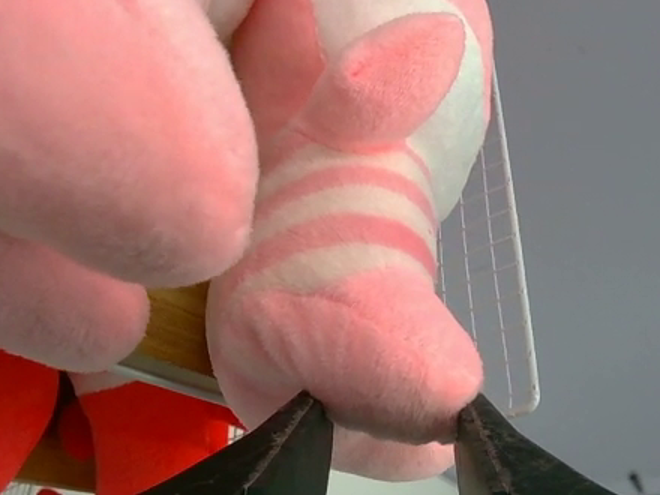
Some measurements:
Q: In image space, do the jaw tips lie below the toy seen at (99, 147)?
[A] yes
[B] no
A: A
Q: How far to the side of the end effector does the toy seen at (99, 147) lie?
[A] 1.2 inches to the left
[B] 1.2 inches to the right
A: A
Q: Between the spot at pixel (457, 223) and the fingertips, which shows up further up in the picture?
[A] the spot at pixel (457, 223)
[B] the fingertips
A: A
